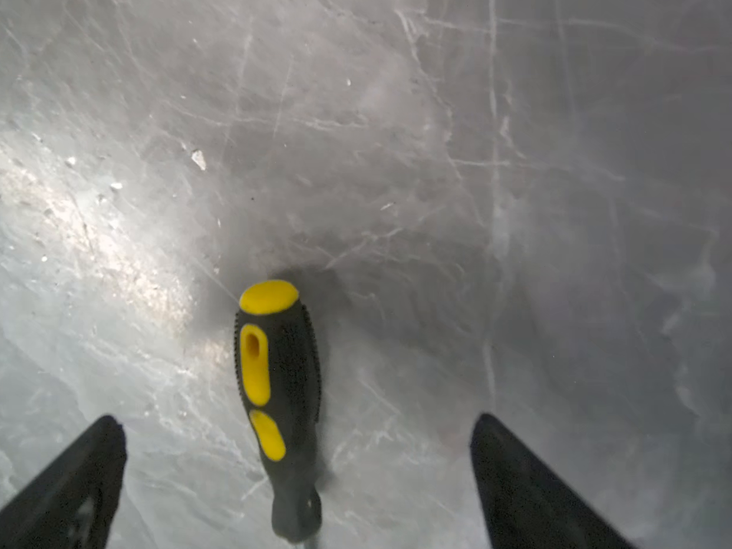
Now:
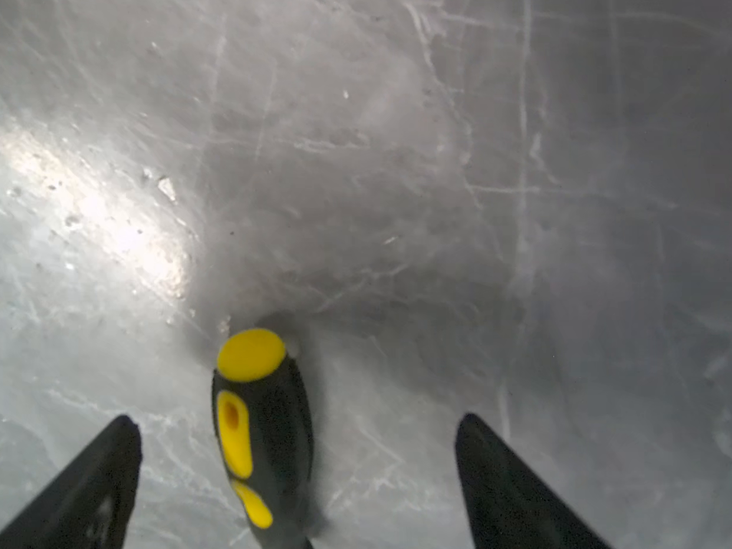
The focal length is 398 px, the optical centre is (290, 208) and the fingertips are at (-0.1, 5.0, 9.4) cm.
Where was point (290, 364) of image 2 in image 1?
[302, 307]
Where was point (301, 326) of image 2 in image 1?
[310, 282]
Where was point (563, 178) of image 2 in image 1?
[528, 153]
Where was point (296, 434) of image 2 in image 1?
[309, 368]
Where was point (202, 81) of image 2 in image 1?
[232, 70]
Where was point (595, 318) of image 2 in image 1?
[563, 278]
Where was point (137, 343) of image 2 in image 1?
[166, 298]
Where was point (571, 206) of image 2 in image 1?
[536, 178]
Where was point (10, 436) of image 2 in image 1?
[45, 388]
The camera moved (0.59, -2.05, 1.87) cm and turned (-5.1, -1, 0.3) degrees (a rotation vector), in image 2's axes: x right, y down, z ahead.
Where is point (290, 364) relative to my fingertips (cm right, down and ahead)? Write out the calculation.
In image 1: (302, 307)
Lens distortion: small
With the camera's turn undone = (302, 307) rotated by (5.1, 1, -0.3) degrees = (309, 270)
Shift in y = 270 - 364 = -94 px
Pixels from centre = 270 - 208 = 62 px
Depth = (focal length * move down - pixels from centre * move ahead) / shift = (398 * (-2.05) - 62 * 1.87) / (-94) = (-815.9 - 115.94) / (-94) = -931.84 / (-94) = 9.9 cm
Right of the camera: about 0.0 cm
Down from the camera: about 3.6 cm
Offset = (right, down, depth) - fingertips = (0.0, 3.6, 9.9) - (-0.1, 5.0, 9.4) = (0.1, -1.4, 0.5) cm
Between the fingers? maybe
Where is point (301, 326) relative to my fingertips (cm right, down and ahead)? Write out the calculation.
In image 1: (310, 282)
Lens distortion: small
With the camera's turn undone = (310, 282) rotated by (5.1, 1, -0.3) degrees = (317, 246)
Shift in y = 246 - 326 = -80 px
Pixels from centre = 246 - 208 = 38 px
Depth = (focal length * move down - pixels from centre * move ahead) / shift = (398 * (-2.05) - 38 * 1.87) / (-80) = (-815.9 - 71.06) / (-80) = -886.96 / (-80) = 11.1 cm
Right of the camera: about 0.3 cm
Down from the camera: about 3.1 cm
Offset = (right, down, depth) - fingertips = (0.3, 3.1, 11.1) - (-0.1, 5.0, 9.4) = (0.4, -1.9, 1.7) cm
Between the fingers? no
